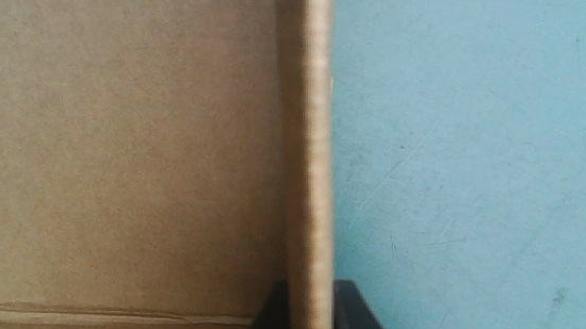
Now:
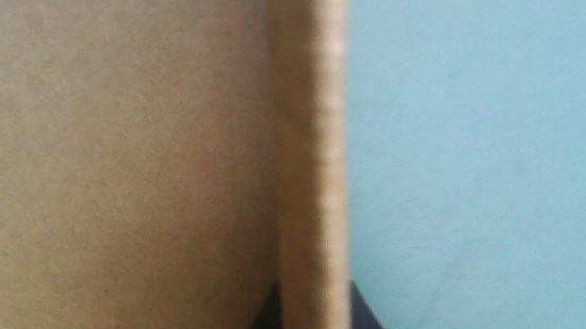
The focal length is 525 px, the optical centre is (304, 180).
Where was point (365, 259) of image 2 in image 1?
[483, 195]
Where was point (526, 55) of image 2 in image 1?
out of view
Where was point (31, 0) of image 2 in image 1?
out of view
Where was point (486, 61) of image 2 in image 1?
out of view
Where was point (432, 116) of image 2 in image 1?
[570, 80]
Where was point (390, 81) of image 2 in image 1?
[539, 40]
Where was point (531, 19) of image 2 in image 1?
out of view
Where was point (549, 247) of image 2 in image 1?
out of view
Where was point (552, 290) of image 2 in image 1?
out of view
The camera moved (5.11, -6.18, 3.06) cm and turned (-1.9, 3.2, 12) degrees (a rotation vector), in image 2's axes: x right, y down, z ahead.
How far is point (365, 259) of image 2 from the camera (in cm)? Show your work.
Match in image 1: (483, 195)
Lens distortion: small
With the camera's turn undone = (483, 195) rotated by (1.9, -3.2, -12) degrees = (449, 144)
Disparity in y = 144 − 259 = -115 px
Pixels from centre = 144 − 180 = -36 px
Depth = (focal length × move down − pixels from centre × move ahead) / disparity = (525 × (-6.18) − (-36) × 3.06) / (-115) = (-3244.5 − (-110.16)) / (-115) = -3134.34 / (-115) = 27.3 cm
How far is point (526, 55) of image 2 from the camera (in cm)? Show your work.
Match in image 1: out of view, so can't triangulate
Depth by eye ≈ 27.9 cm
